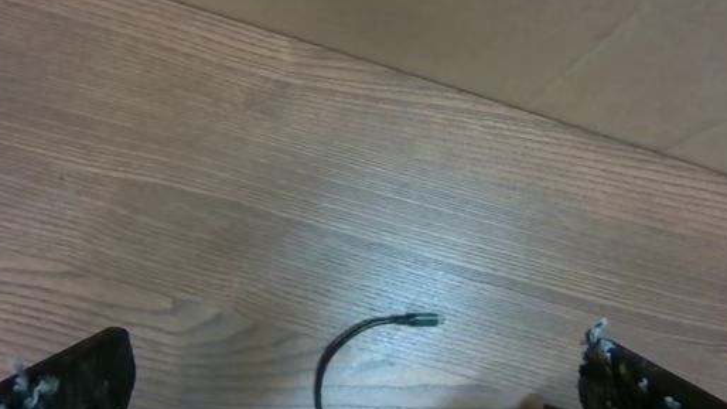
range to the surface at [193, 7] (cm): 42.7
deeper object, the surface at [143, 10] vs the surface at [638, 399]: surface at [143, 10]
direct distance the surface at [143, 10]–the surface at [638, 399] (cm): 47.5
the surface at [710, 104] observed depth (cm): 36.8
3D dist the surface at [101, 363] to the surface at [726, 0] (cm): 36.4
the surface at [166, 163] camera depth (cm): 39.3
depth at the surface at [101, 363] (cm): 8.4
